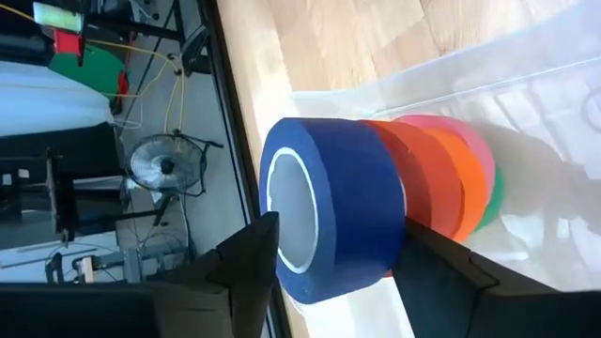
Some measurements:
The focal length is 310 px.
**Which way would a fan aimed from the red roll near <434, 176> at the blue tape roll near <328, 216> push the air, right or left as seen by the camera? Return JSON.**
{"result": "left"}

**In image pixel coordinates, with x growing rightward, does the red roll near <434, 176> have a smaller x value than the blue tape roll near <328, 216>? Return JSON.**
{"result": "no"}

